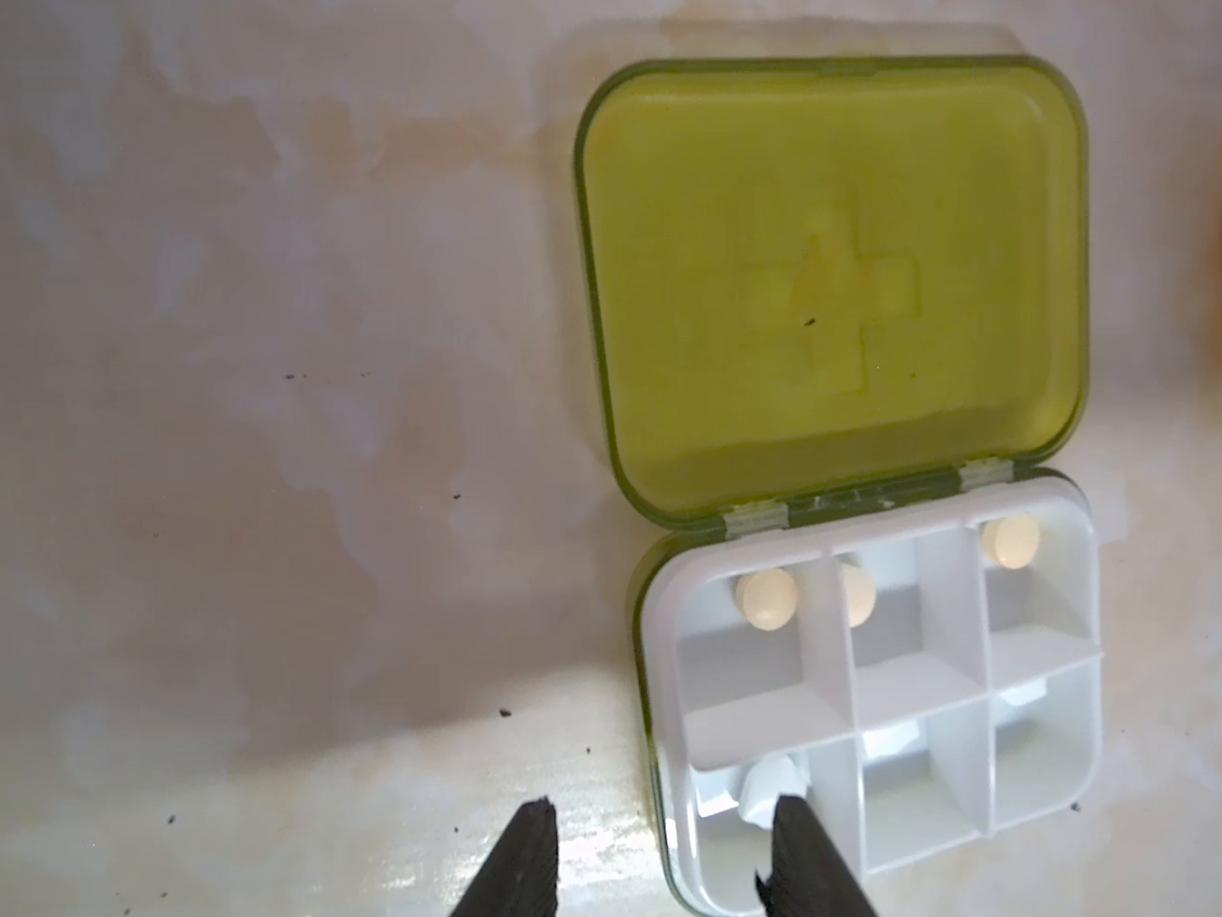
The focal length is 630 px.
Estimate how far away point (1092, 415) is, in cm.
13.9
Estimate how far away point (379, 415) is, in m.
0.10
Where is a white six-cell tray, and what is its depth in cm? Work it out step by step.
Location: (938, 758)
Opposite edges: (845, 519), (914, 860)
Size in the image = sqrt((914 - 845)**2 + (860 - 519)**2) = 348 px
Actual size ~ 6.5 cm
Distance from the camera = focal length * actual size / size in the image = 630 * 6.5 / 348 = 11.8 cm
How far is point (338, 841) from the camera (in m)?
0.11
